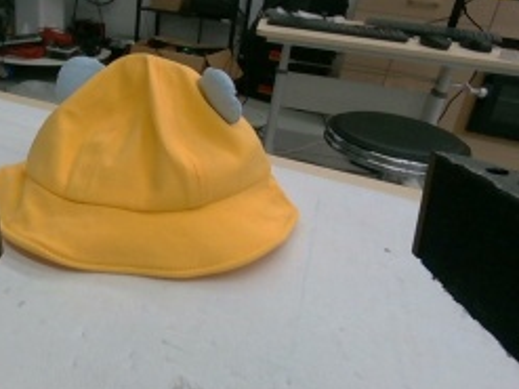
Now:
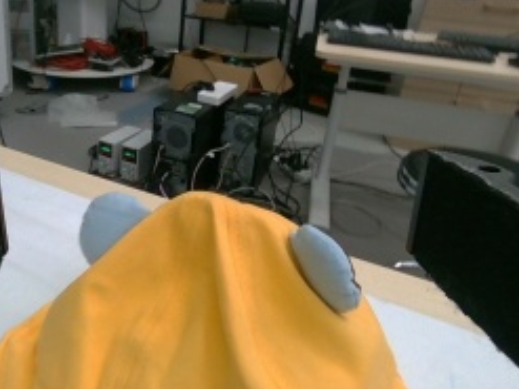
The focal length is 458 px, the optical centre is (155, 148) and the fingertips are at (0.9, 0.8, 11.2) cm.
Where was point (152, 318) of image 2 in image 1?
[107, 130]
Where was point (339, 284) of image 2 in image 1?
[229, 105]
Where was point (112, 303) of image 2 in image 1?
[80, 124]
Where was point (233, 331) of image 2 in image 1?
[161, 131]
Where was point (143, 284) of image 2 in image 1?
[101, 113]
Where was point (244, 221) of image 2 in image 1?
[169, 69]
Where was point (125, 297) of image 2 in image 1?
[88, 121]
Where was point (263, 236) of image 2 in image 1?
[181, 78]
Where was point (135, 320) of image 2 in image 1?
[95, 132]
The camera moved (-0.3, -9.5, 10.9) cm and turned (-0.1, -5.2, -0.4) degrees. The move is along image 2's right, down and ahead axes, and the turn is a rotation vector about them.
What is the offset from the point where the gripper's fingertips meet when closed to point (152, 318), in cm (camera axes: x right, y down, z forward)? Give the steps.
In image 1: (107, 130)
Lens distortion: small
Corrected for the turn = (107, 130) rotated by (0.1, 5.2, 0.4) degrees = (149, 129)
Parallax in y = 129 − 318 = -189 px
Pixels from centre = 129 − 148 = -19 px
Depth = (focal length × move down − pixels from centre × move ahead) / parallax = (458 × (-9.5) − (-19) × 10.9) / (-189) = (-4351 − (-207.1)) / (-189) = -4143.9 / (-189) = 21.9 cm
Right of the camera = (x − centre x) × depth / focal length = (152 − 155) × 21.9 / 458 = -0.1 cm
Down from the camera = (y − centre y) × depth / focal length = (318 − 148) × 21.9 / 458 = 8.1 cm
Offset = (right, down, depth) − fingertips = (-0.1, 8.1, 21.9) − (0.9, 0.8, 11.2) = (-1.0, 7.3, 10.7) cm
Between the fingers? no
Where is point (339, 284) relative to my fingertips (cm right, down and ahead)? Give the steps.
In image 1: (229, 105)
Lens distortion: small
Corrected for the turn = (229, 105) rotated by (0.1, 5.2, 0.4) degrees = (273, 104)
Parallax in y = 104 − 284 = -180 px
Pixels from centre = 104 − 148 = -44 px
Depth = (focal length × move down − pixels from centre × move ahead) / parallax = (458 × (-9.5) − (-44) × 10.9) / (-180) = (-4351 − (-479.6)) / (-180) = -3871.4 / (-180) = 21.5 cm
Right of the camera = (x − centre x) × depth / focal length = (339 − 155) × 21.5 / 458 = 8.6 cm
Down from the camera = (y − centre y) × depth / focal length = (284 − 148) × 21.5 / 458 = 6.4 cm
Offset = (right, down, depth) − fingertips = (8.6, 6.4, 21.5) − (0.9, 0.8, 11.2) = (7.7, 5.6, 10.3) cm
Between the fingers? no
